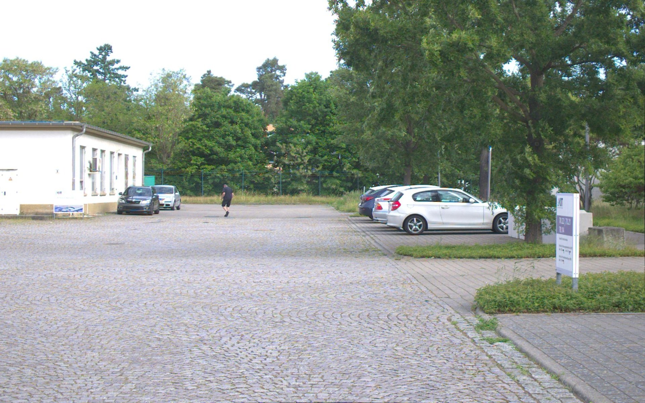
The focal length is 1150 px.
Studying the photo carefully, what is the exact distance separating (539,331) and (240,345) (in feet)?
10.1

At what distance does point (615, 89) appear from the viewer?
969 inches

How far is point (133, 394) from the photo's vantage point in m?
8.48

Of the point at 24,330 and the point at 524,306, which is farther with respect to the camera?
the point at 524,306

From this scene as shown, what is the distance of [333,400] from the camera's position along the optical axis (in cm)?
811

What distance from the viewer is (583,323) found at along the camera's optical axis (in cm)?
1222

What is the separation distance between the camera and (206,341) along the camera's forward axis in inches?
437

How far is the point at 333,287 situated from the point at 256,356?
22.2 ft

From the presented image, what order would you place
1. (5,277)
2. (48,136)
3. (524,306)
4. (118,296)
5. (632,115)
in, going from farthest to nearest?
1. (48,136)
2. (632,115)
3. (5,277)
4. (118,296)
5. (524,306)

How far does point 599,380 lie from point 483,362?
123 cm

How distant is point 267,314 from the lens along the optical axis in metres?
13.3

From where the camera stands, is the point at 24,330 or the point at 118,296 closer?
the point at 24,330

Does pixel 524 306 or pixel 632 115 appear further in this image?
pixel 632 115

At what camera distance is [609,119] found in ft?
76.2

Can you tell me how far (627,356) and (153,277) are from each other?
33.5 feet

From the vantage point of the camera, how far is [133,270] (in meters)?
20.0

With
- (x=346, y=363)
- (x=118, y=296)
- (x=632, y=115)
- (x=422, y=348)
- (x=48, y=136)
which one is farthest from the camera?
(x=48, y=136)

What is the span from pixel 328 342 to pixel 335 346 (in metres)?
0.32

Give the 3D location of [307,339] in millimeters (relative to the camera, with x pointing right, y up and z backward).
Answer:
(-124, -1396, -11435)

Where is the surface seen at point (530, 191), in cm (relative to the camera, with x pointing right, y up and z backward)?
(435, 11, -2377)

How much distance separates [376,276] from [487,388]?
10.2m

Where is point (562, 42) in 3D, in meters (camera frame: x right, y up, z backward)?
(4.77, 3.03, -22.73)

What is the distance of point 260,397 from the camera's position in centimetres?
819
